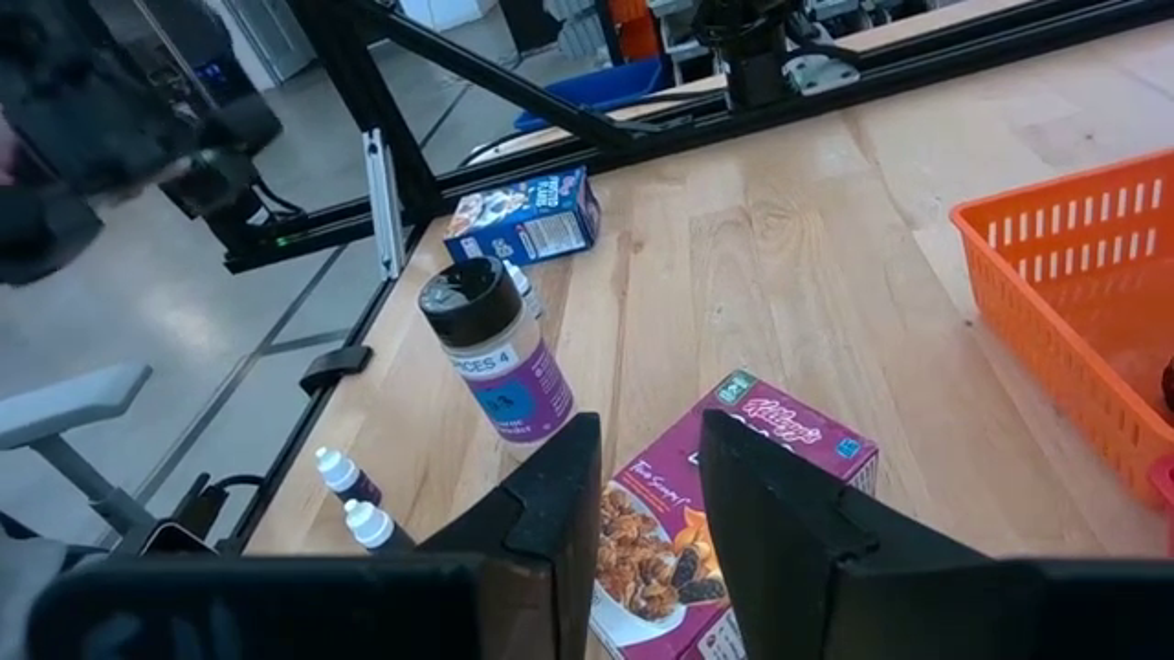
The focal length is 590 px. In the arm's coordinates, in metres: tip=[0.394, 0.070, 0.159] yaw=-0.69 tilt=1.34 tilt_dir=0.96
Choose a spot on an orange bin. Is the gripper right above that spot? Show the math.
Orange bin: pixel (1070, 237)
Spot straight below the gripper: below the image
Error right in the image ≈ 0.195 m
Error up in the image ≈ 0.183 m
Image right, in the arm's axes = (cos(yaw), sin(yaw)) = (cos(-0.69), sin(-0.69)) = (0.771, -0.637)
Image up, in the arm's axes = (-sin(yaw), cos(yaw)) = (0.637, 0.771)
Move = error right × image right + error up × image up = 0.195 × (0.771, -0.637) + 0.183 × (0.637, 0.771) = (0.267, 0.017) m
Goal = tip + move = (0.394, 0.070) + (0.267, 0.017) = (0.661, 0.087) m
Distance to move = √(0.267² + 0.017²) = 0.268 m
Lined up (within 0.02 m)? 0.268 ≥ 0.02, so no
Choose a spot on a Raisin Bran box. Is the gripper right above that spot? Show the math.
Raisin Bran box: pixel (527, 222)
Spot straight below the gripper: below the image
Error right in the image ≈ -0.098 m
Error up in the image ≈ 0.364 m
Image right, in the arm's axes = (cos(yaw), sin(yaw)) = (cos(-0.69), sin(-0.69)) = (0.771, -0.637)
Image up, in the arm's axes = (-sin(yaw), cos(yaw)) = (0.637, 0.771)
Move = error right × image right + error up × image up = -0.098 × (0.771, -0.637) + 0.364 × (0.637, 0.771) = (0.156, 0.343) m
Goal = tip + move = (0.394, 0.070) + (0.156, 0.343) = (0.550, 0.413) m
Distance to move = √(0.156² + 0.343²) = 0.377 m
Lined up (within 0.02 m)? 0.377 ≥ 0.02, so no
